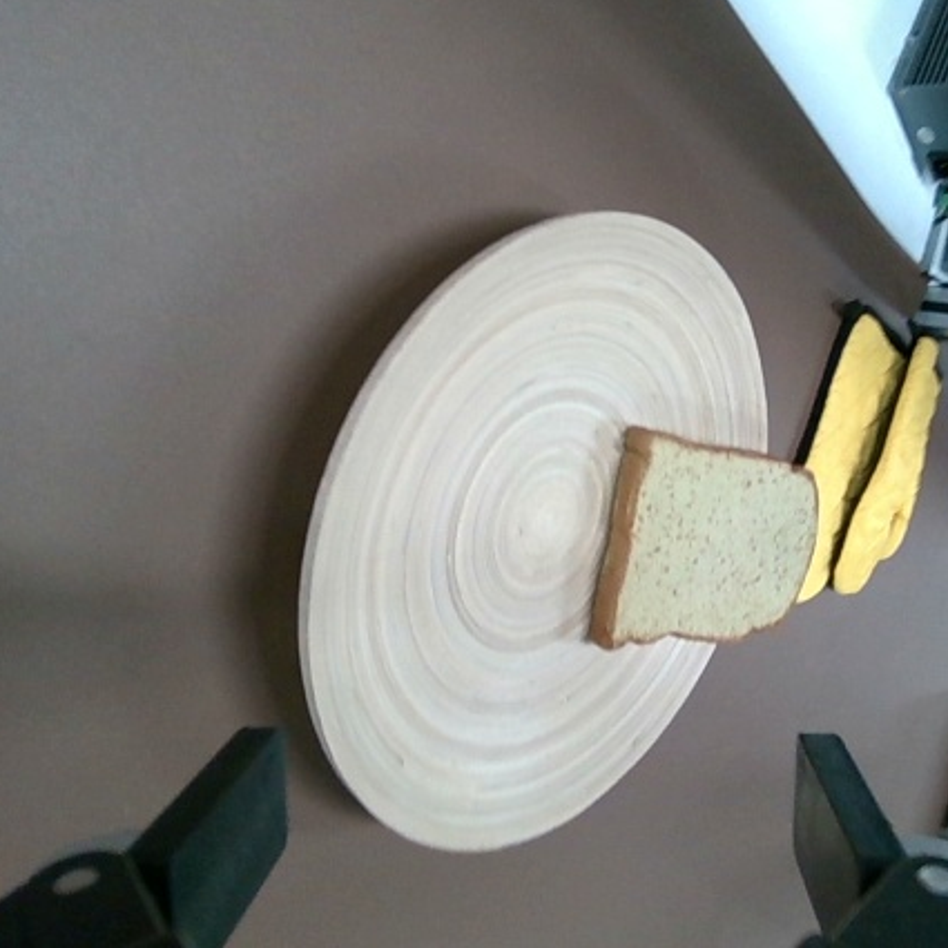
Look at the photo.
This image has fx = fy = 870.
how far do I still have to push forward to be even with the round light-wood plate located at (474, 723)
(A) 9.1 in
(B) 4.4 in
(A) 9.1 in
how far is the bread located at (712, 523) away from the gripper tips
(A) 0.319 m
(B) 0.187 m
(A) 0.319 m
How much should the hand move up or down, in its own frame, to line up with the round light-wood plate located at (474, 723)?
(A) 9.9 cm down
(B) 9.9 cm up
(A) 9.9 cm down
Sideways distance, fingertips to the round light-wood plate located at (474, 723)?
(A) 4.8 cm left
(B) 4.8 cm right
(A) 4.8 cm left
